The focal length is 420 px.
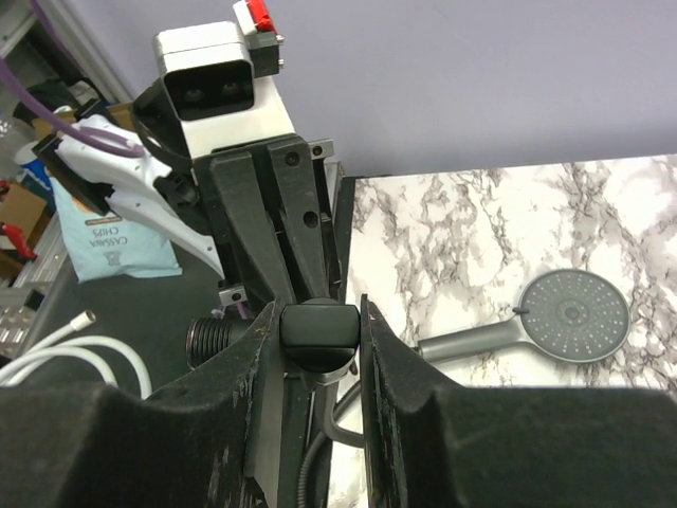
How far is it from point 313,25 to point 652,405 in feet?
1.963

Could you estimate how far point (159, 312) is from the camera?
65.3 centimetres

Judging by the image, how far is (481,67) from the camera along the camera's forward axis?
0.567 meters

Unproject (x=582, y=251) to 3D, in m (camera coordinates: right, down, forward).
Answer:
(0.329, -0.007, 0.563)

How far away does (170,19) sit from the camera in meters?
0.544

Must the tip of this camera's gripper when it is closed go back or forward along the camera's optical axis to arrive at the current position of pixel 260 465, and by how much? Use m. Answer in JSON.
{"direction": "back", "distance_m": 0.058}

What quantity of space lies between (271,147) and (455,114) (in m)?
0.496

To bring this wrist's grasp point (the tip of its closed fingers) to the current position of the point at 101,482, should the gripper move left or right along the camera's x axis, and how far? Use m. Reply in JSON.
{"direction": "left", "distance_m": 0.016}

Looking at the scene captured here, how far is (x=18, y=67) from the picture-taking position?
2182 mm

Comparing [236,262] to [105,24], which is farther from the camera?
[105,24]

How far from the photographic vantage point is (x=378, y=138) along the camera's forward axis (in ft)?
2.254

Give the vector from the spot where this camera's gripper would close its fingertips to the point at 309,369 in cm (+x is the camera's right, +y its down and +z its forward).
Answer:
(-0.4, 1.7, -1.7)

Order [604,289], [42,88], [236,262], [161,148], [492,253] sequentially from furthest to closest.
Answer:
[42,88], [492,253], [604,289], [161,148], [236,262]

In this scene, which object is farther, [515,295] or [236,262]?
[515,295]

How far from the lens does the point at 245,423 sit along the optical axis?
79mm

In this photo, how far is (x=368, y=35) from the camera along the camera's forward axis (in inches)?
21.38

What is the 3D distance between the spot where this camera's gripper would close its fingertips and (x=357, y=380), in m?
0.408

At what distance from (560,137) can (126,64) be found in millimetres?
671

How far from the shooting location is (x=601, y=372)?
1.563 ft

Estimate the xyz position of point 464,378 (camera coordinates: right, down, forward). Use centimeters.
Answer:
(15.1, 14.9, 50.5)

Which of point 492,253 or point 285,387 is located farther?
point 492,253

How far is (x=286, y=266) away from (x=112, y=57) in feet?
1.856

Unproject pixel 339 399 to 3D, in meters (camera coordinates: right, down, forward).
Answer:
(-0.003, 0.179, 0.519)

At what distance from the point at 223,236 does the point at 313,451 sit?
0.355m

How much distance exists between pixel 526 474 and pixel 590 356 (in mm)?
516

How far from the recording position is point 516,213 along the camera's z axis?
2.025 ft

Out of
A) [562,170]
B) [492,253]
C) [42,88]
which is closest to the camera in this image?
[492,253]
